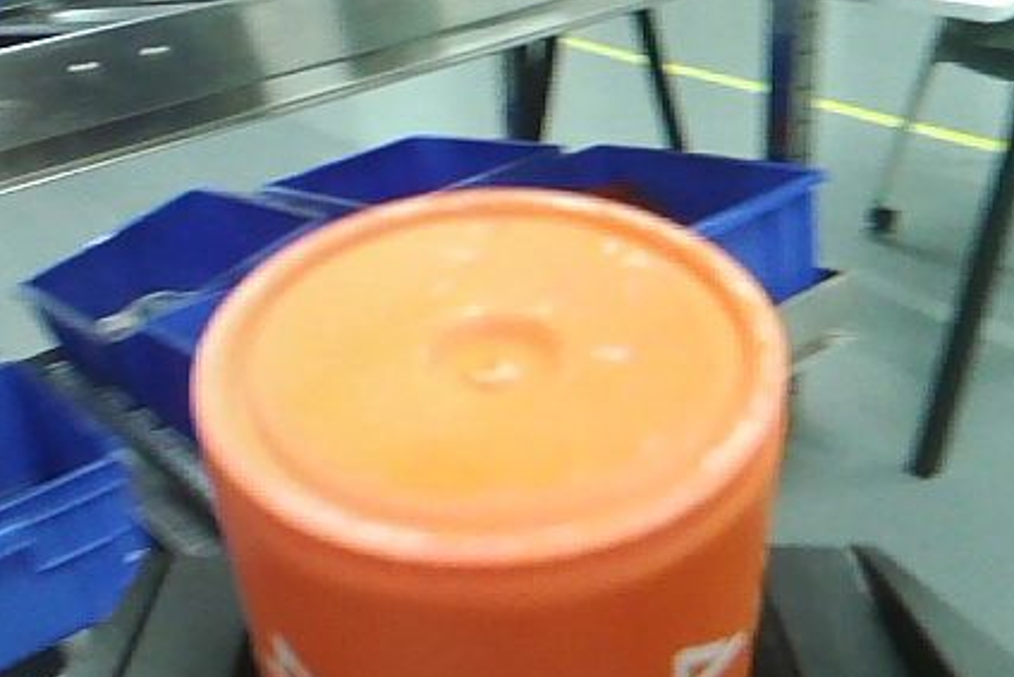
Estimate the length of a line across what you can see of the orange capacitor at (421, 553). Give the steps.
Real size ≈ 3.8 cm
Edge pixels: (230, 553), (764, 553)
Apparent size = 764 - 230 = 534 px
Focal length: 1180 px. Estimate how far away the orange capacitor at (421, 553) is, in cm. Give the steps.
Depth = focal length · real size / apparent size = 1180 · 3.8 / 534 = 8.4 cm
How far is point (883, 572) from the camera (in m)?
0.104
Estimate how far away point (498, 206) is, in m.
0.101
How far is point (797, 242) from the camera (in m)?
1.601
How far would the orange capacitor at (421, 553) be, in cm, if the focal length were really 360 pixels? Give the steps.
Depth = focal length · real size / apparent size = 360 · 3.8 / 534 = 2.6 cm
